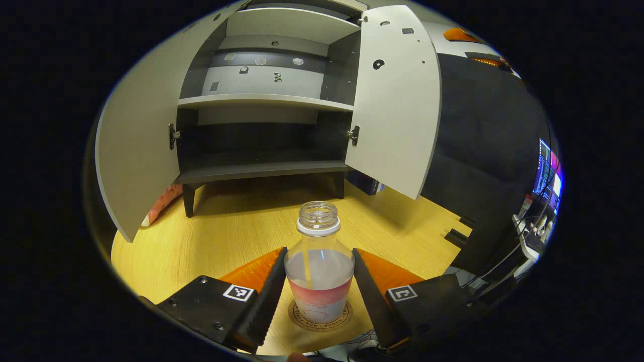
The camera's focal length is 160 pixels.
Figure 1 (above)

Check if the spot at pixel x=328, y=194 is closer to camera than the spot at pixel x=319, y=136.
Yes
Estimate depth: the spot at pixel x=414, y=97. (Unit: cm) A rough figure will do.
That's 23 centimetres.
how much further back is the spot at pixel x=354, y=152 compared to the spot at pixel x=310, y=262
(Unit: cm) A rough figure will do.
I'd say 30 centimetres.
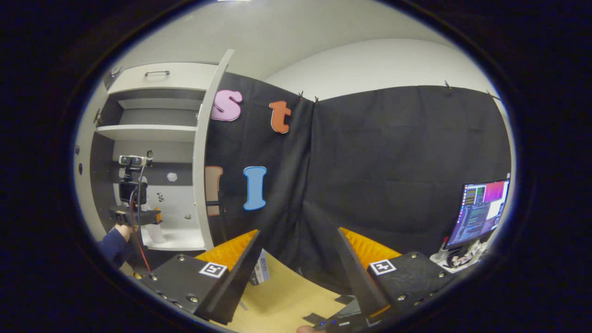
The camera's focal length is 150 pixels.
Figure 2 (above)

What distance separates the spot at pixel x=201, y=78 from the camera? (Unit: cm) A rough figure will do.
Roughly 34 centimetres from the viewpoint.
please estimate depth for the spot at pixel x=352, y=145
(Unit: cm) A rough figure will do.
Its depth is about 90 centimetres.
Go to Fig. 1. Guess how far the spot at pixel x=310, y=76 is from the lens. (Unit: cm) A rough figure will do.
The depth is 51 centimetres.
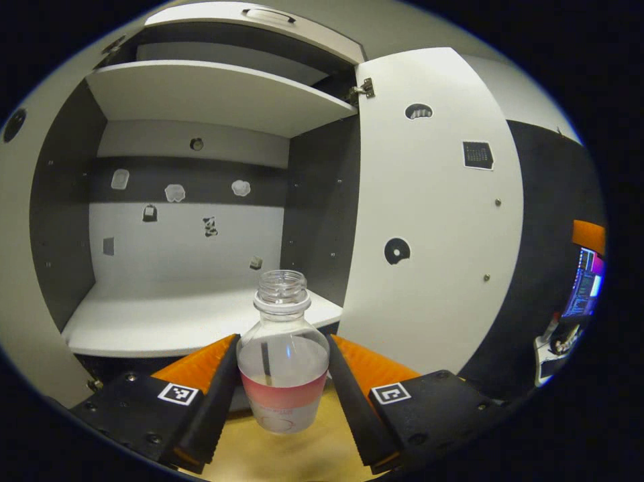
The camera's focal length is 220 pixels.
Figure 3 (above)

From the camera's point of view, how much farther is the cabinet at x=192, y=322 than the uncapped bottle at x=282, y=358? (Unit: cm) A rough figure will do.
Looks like 16 centimetres.
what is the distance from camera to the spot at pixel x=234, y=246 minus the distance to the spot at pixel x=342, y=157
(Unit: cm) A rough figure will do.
Around 9 centimetres deeper.
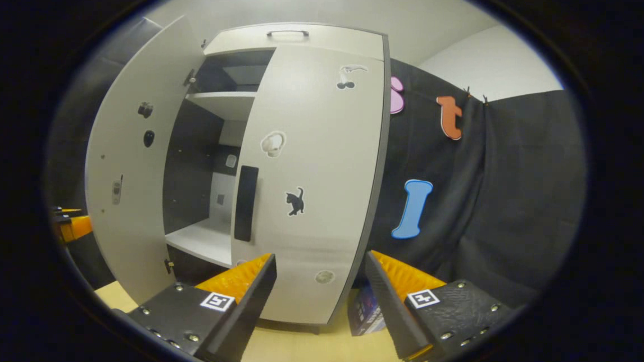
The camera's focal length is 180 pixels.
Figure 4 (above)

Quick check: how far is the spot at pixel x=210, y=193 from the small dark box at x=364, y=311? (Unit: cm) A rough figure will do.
~71 centimetres
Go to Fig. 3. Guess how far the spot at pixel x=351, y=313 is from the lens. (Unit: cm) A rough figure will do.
It's about 34 centimetres away.
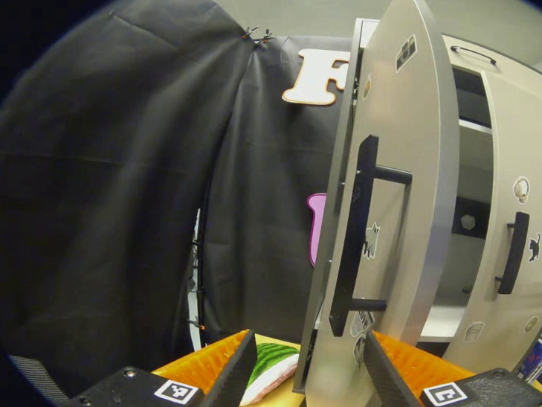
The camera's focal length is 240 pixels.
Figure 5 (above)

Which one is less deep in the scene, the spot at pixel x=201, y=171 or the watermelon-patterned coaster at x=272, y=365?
Looks like the watermelon-patterned coaster at x=272, y=365.
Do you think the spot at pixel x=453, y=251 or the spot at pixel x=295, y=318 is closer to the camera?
The spot at pixel x=453, y=251, by the look of it.
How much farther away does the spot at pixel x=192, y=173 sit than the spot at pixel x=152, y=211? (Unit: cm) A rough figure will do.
I'd say 13 centimetres.
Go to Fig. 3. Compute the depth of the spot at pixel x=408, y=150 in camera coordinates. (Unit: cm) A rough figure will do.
The depth is 26 centimetres.
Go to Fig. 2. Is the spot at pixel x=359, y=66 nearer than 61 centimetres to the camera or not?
No
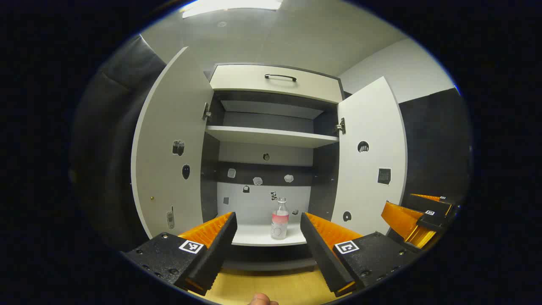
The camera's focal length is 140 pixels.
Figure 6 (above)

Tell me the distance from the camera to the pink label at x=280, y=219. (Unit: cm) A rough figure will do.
40 centimetres from the camera.
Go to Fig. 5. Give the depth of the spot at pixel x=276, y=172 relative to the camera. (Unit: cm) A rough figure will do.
About 75 centimetres from the camera.
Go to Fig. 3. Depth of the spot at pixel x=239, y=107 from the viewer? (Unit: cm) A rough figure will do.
The camera is 32 centimetres from the spot at pixel x=239, y=107.
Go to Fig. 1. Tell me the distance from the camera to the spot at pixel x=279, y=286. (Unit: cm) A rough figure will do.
It's about 10 centimetres away.
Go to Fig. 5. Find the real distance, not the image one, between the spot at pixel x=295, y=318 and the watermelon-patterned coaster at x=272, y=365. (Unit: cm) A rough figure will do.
Looks like 30 centimetres.
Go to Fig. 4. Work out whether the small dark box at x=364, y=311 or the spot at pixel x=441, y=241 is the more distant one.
I'd go with the spot at pixel x=441, y=241.
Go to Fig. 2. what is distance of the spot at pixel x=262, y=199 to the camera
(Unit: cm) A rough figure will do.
Roughly 93 centimetres from the viewpoint.
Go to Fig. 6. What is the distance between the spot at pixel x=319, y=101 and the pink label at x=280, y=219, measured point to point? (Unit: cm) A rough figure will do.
Somewhere around 49 centimetres.
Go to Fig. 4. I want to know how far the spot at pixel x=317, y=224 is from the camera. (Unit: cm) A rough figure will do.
The depth is 32 centimetres.
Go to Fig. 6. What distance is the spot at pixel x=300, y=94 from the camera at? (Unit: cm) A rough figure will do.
Maybe 41 centimetres.
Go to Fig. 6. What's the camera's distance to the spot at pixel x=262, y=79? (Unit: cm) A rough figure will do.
Looks like 40 centimetres.
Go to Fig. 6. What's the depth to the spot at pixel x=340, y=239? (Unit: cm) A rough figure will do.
Roughly 8 centimetres from the viewpoint.
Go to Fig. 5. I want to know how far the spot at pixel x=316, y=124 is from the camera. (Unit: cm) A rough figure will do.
It's 71 centimetres away.
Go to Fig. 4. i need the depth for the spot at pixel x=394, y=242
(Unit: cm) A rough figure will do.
Its depth is about 75 centimetres.
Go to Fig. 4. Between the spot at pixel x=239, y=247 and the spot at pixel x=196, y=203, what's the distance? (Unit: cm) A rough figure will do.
It's about 30 centimetres.
